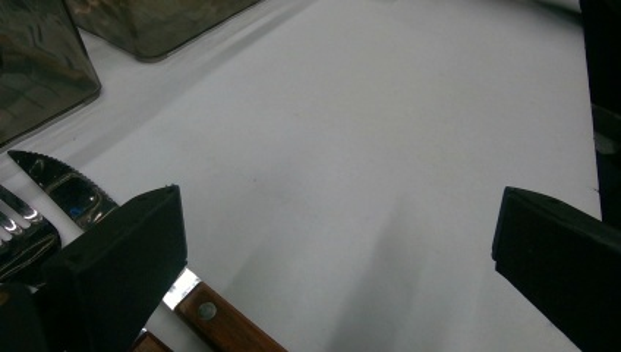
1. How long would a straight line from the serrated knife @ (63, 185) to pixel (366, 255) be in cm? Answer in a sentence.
In the real scene, the serrated knife @ (63, 185) and pixel (366, 255) are separated by 13.2 centimetres, point to point.
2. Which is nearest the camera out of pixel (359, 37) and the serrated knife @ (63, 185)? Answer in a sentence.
Out of pixel (359, 37) and the serrated knife @ (63, 185), closest to the camera is the serrated knife @ (63, 185).
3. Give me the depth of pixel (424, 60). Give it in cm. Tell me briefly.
Pixel (424, 60) is at a depth of 24.1 centimetres.
